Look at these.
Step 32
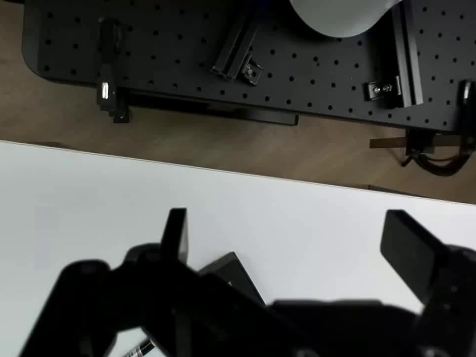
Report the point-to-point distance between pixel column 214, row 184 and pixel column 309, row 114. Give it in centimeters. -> 16.5cm
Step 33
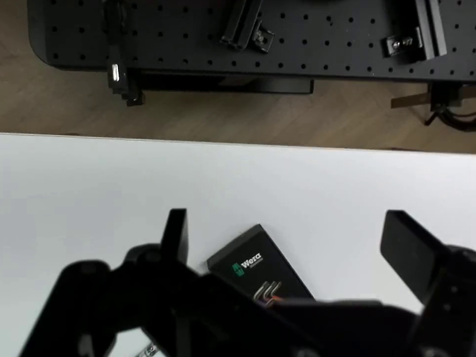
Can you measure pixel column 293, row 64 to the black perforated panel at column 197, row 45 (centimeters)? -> 12.5cm
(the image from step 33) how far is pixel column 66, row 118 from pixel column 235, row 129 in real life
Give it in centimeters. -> 57.2cm
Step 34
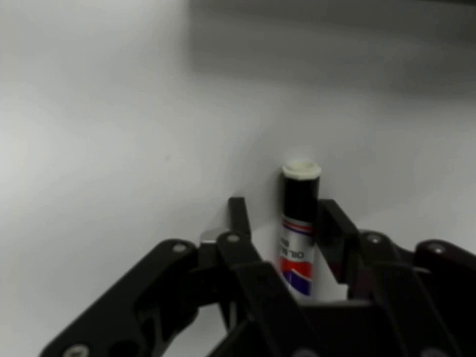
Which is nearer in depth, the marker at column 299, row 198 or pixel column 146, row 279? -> pixel column 146, row 279
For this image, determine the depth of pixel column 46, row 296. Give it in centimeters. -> 18.1cm
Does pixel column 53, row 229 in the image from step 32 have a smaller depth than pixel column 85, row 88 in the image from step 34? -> no
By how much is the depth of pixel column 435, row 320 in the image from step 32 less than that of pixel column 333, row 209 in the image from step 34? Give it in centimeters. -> 7.4cm
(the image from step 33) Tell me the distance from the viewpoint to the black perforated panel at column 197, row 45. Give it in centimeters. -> 45.0cm
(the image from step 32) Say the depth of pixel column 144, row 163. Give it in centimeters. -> 49.9cm
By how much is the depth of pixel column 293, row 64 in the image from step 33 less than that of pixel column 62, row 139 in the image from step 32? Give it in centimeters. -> 70.9cm
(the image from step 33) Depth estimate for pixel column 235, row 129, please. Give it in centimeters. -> 130.4cm
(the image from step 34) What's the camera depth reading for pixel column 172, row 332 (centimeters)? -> 11.3cm
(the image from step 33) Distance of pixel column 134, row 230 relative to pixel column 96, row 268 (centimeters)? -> 41.8cm
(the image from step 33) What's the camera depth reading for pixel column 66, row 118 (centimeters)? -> 118.2cm
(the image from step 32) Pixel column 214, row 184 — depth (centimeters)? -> 52.4cm
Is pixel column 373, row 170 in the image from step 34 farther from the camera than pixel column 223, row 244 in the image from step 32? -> no
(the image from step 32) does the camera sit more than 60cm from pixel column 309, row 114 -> no
